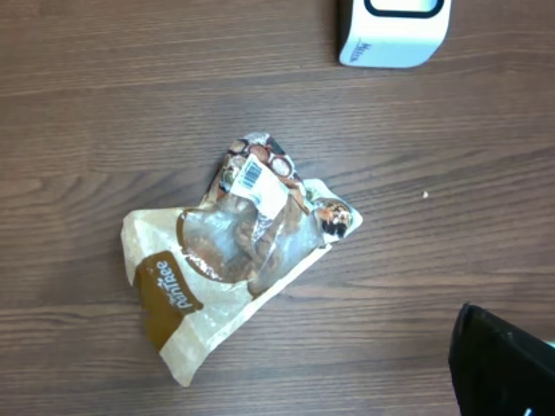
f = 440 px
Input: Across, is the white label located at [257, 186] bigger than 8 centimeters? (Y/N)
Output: N.
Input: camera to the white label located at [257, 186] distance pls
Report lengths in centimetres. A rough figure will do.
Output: I'd estimate 38 centimeters.
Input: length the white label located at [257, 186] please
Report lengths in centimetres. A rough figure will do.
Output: Somewhere around 5 centimeters.
